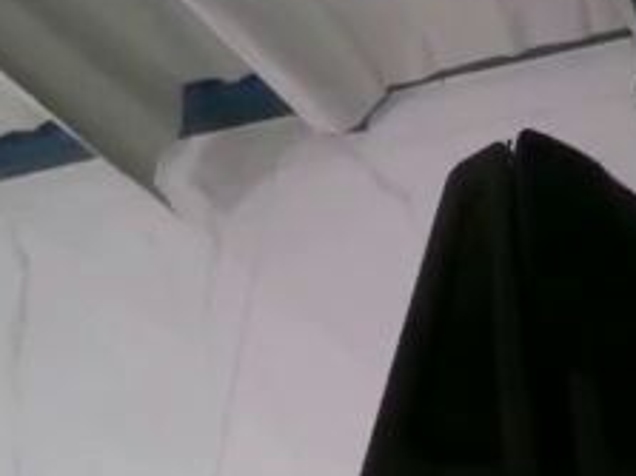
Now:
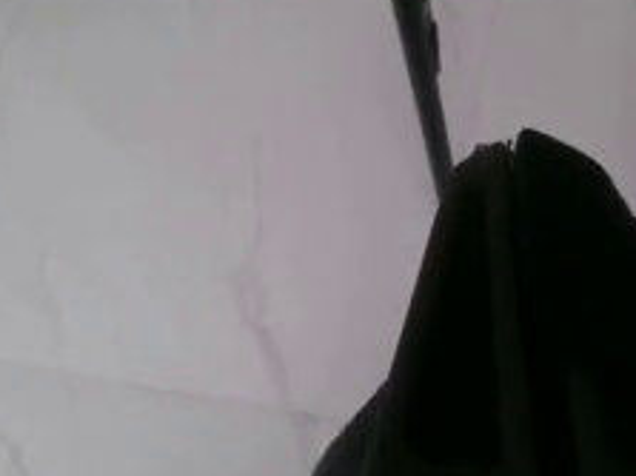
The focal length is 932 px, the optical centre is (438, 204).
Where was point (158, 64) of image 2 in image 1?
[397, 285]
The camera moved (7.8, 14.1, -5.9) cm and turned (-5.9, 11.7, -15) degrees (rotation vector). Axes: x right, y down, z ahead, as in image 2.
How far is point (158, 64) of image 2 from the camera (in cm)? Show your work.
In image 1: (397, 285)
Lens distortion: small
Corrected for the turn = (397, 285) rotated by (5.9, -11.7, 15) degrees = (197, 152)
Parallax in y = 152 - 64 = 88 px
Pixels from centre = 152 - 204 = -52 px
Depth = (focal length * move down - pixels from centre * move ahead) / parallax = (932 * 14.1 - (-52) * (-5.9)) / 88 = (13141.2 - 306.8) / 88 = 12834.4 / 88 = 145.8 cm
